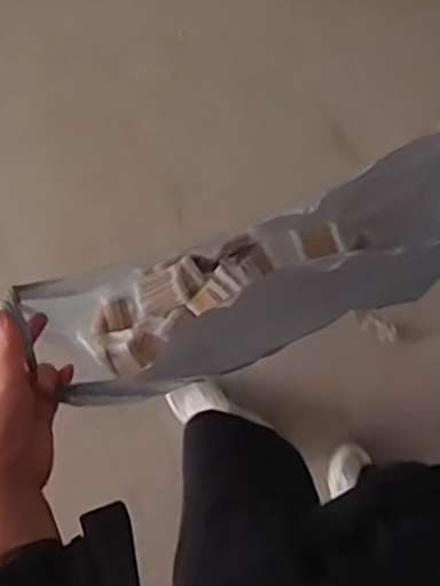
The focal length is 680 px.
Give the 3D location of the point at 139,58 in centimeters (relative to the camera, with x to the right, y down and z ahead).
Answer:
(-20.1, -58.5, 162.2)

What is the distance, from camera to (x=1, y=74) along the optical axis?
1.59 m

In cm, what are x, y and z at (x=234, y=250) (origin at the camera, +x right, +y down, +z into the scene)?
(2.1, -6.7, 100.5)

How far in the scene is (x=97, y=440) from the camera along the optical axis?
1.33 meters

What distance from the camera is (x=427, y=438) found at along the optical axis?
1.59 m

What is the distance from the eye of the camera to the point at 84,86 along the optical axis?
1.61 meters

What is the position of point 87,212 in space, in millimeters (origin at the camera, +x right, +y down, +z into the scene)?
(-318, -198, 1613)

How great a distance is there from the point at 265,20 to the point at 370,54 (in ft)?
0.90

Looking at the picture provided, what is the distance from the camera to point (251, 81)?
63.28 inches

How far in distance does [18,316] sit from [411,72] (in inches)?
53.05

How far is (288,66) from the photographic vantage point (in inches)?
63.47

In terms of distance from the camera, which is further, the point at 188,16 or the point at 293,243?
the point at 188,16

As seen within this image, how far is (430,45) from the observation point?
5.222 ft

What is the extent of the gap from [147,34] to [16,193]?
505 mm

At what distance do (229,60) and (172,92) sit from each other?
0.16m

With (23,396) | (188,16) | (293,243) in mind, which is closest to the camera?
(23,396)

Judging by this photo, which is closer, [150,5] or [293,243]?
[293,243]

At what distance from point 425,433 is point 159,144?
0.90m

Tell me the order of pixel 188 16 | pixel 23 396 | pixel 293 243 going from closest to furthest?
pixel 23 396, pixel 293 243, pixel 188 16

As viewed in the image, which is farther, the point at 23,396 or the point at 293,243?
the point at 293,243

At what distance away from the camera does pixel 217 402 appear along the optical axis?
1.38 m

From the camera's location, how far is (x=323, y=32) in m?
1.60

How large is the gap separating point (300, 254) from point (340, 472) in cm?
52.7
